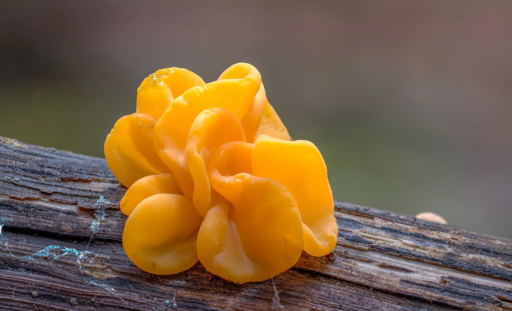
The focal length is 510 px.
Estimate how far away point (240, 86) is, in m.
0.052
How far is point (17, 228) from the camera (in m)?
0.054
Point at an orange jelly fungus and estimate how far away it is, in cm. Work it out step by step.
Pixel: (217, 179)
Edges: (131, 114), (322, 255)
Apparent size = √((322 − 131)² + (255 − 114)²) = 237 px
True size ≈ 2.4 cm
Distance from the camera = focal length × true size ÷ apparent size = 510 × 2.4 ÷ 237 = 5.2 cm
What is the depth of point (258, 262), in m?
0.051
